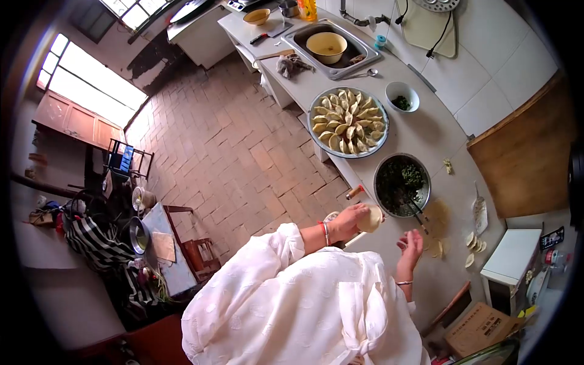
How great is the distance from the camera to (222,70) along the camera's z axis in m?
1.826

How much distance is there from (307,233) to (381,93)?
625 mm

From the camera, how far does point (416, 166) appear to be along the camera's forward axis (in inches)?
21.87

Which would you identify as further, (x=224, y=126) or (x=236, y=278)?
(x=224, y=126)

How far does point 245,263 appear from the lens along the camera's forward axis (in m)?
0.294

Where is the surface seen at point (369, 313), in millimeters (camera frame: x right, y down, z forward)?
(96, 174, 192)

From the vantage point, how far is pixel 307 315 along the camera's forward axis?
190 mm

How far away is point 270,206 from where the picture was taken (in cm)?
141.4

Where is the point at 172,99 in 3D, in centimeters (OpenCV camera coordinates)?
(-170.5, -114.6, 193.8)

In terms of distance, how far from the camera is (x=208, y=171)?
157.7 centimetres

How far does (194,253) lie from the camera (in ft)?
3.941

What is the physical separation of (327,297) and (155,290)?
5.281 ft

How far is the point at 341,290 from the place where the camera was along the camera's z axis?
23.4 cm

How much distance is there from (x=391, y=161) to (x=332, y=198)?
79.5cm

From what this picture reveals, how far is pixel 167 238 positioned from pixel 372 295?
1361 millimetres

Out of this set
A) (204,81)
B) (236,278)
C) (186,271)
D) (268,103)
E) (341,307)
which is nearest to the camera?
(341,307)

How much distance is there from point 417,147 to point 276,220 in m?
1.078

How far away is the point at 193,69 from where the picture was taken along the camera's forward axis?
5.984ft

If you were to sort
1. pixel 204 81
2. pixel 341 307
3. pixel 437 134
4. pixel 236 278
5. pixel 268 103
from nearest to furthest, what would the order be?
pixel 341 307
pixel 236 278
pixel 437 134
pixel 268 103
pixel 204 81

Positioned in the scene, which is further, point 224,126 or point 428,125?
point 224,126

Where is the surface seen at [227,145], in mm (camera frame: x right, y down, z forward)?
(-625, -340, 1572)

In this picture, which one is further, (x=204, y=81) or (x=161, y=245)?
(x=204, y=81)

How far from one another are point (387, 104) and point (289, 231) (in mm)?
613
